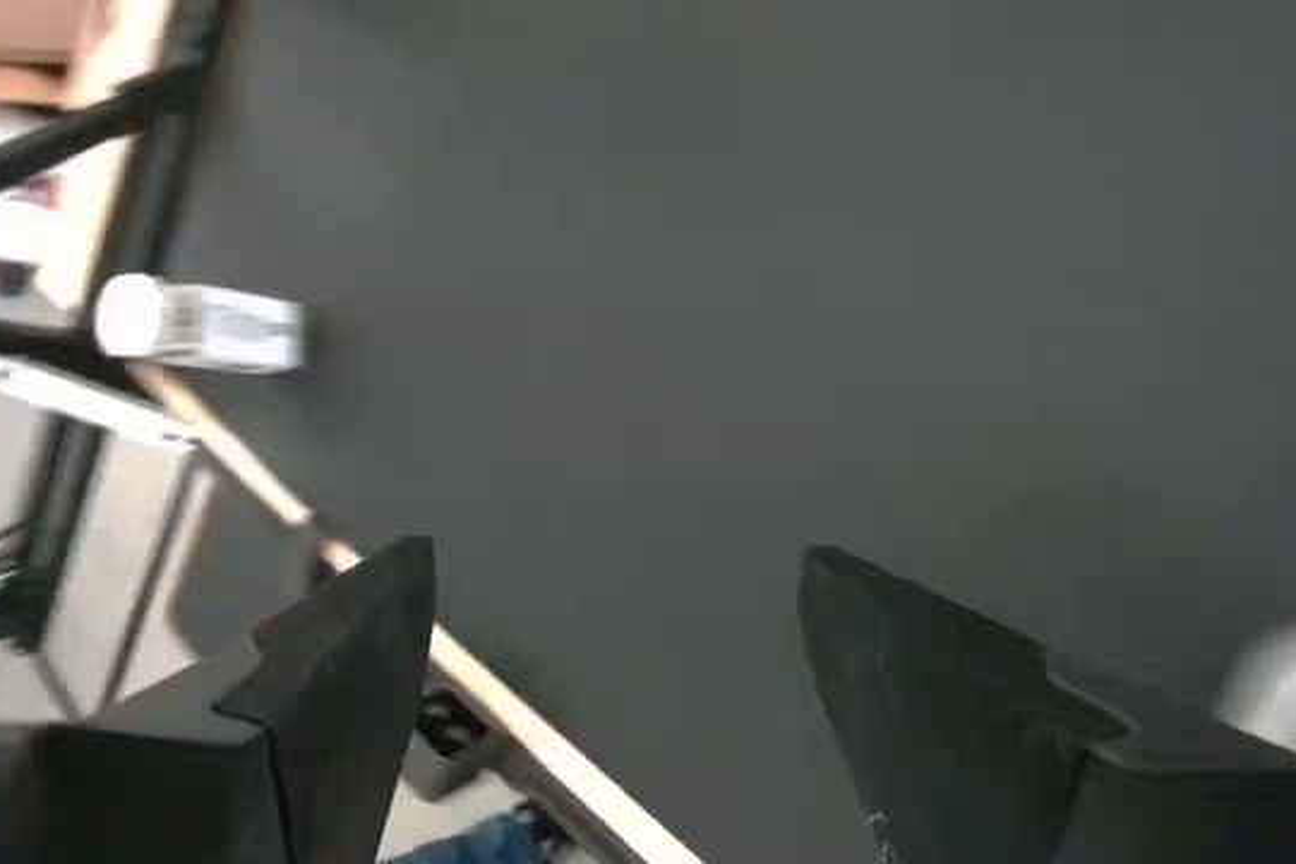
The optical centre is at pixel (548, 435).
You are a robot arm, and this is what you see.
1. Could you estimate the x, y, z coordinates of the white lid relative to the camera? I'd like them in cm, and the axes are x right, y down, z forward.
-23.1, -6.9, 42.6
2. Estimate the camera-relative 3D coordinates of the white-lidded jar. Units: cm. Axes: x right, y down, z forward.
-20.3, -6.3, 43.7
